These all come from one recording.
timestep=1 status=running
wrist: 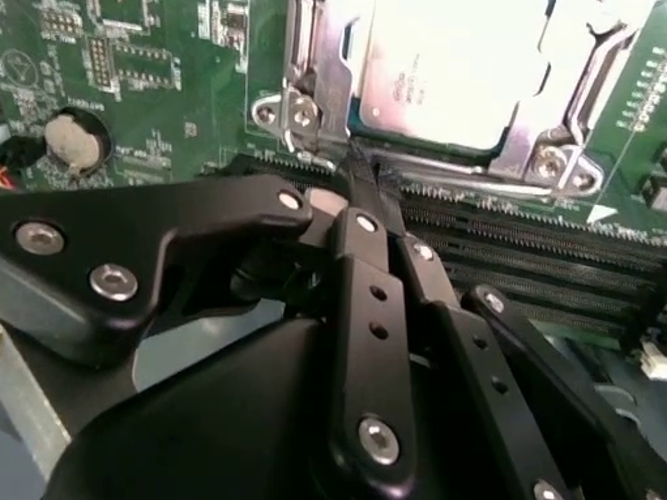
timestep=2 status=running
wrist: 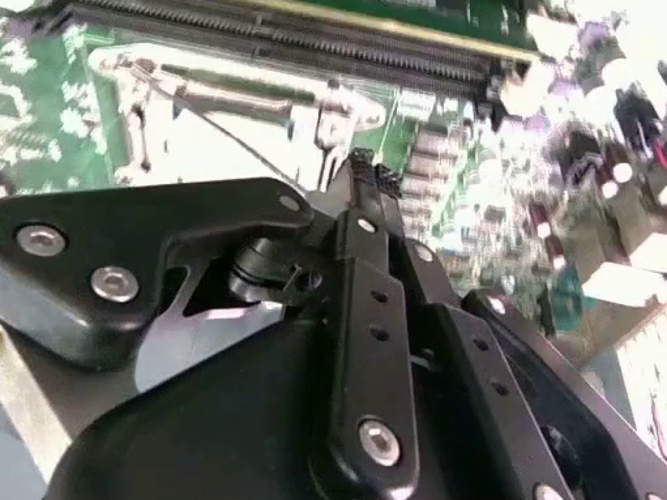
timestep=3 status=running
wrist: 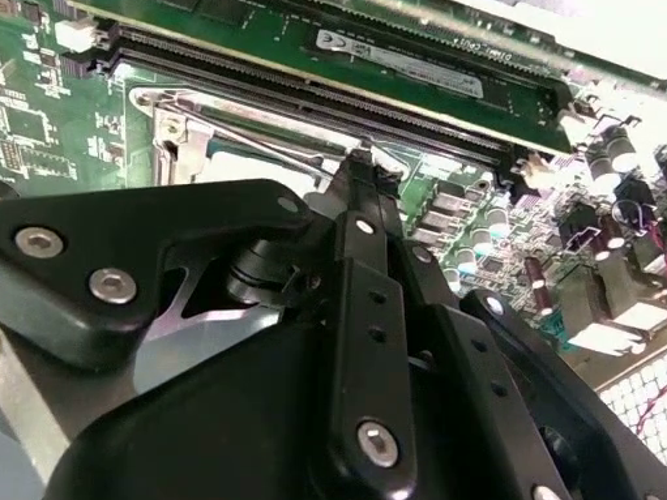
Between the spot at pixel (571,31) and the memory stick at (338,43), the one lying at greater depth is the memory stick at (338,43).
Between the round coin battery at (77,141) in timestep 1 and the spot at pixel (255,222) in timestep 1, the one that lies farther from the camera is the round coin battery at (77,141) in timestep 1.
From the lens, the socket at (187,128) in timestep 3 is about 7.0 inches away.
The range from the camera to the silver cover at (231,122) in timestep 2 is 7.0 inches.
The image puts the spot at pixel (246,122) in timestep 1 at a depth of 6.2 inches.
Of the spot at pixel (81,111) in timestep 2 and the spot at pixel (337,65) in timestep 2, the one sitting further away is the spot at pixel (81,111) in timestep 2.
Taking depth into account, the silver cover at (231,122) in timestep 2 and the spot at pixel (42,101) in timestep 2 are 3.0 inches apart.
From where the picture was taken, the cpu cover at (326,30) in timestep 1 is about 5.1 inches away.
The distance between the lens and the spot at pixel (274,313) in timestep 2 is 4.4 inches.
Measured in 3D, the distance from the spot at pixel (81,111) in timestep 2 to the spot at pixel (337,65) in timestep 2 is 4.0 inches.
